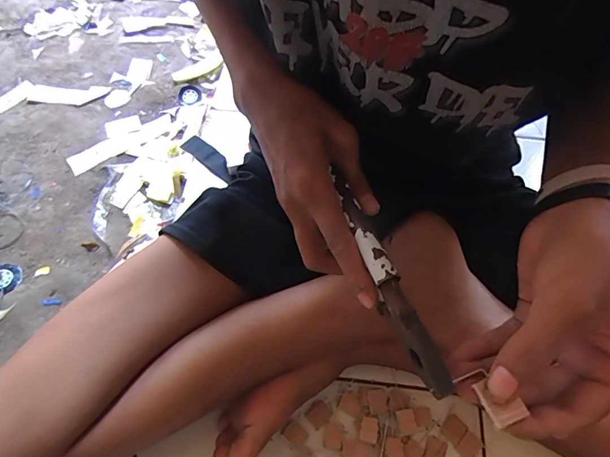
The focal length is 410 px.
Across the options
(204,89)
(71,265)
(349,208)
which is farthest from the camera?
(204,89)

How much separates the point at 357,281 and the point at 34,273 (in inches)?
22.77

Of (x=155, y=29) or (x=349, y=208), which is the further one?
(x=155, y=29)

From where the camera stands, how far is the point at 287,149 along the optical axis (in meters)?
0.297

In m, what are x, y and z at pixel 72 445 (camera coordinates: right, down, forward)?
(-0.194, 0.181, 0.343)

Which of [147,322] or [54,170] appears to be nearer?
[147,322]

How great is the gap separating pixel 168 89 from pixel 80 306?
0.555m

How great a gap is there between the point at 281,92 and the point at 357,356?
273 mm

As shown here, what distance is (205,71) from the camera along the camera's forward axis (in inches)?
32.64

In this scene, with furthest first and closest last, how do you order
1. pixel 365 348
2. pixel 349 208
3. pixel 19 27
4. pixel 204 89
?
1. pixel 19 27
2. pixel 204 89
3. pixel 365 348
4. pixel 349 208

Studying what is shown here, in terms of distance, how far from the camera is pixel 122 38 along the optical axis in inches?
34.10

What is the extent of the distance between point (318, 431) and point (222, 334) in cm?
15.4

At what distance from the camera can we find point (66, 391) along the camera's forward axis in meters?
0.339

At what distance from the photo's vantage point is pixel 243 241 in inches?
16.83

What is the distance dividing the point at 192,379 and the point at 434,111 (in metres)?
0.306

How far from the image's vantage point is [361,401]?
44.2 cm

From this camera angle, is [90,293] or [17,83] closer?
[90,293]

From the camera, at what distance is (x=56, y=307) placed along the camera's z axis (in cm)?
60.2

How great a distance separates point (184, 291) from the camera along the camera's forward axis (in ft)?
1.313

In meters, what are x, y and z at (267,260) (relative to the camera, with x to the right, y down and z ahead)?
(-0.040, 0.034, 0.438)

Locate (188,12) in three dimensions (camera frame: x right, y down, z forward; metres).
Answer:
(-0.263, -0.490, 0.934)

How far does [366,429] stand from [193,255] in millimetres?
254

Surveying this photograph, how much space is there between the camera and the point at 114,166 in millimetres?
721
